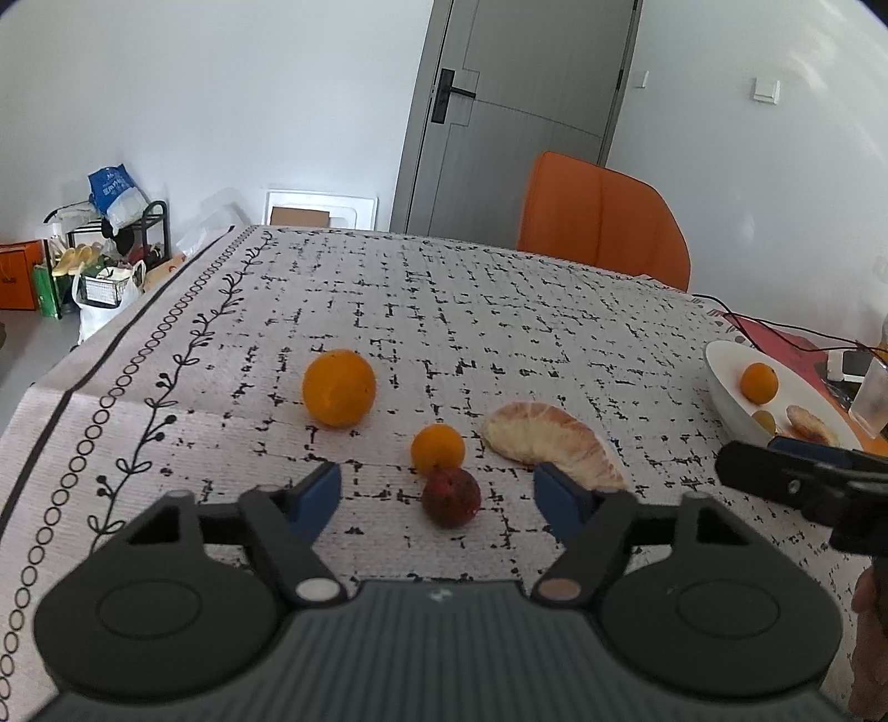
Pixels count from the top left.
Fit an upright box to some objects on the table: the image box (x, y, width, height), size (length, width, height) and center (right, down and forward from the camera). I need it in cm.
dark red round fruit: [421, 468, 60, 61]; [2.4, 2.0, 1.8]; [0.3, 5.9, 16.8] cm

